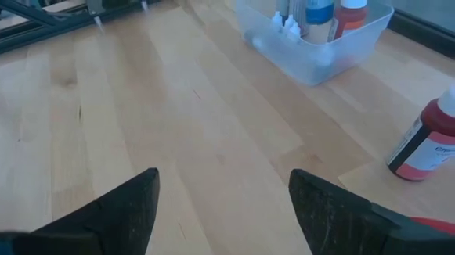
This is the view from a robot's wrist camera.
Without any mirroring error, which side of the gripper does the bottle seen at (351, 12) show up on in the camera image, right or left?
A) left B) right
Answer: B
Which would a tape measure from the camera show a smaller reading for, the white cap seen at (447, 98) or the bottle seen at (351, 12)?
A) the bottle B) the white cap
Answer: B
From the camera's perspective, should a hand pushing the white cap seen at (447, 98) sideways away from the gripper start on its left or right side?
A) right B) left
Answer: B
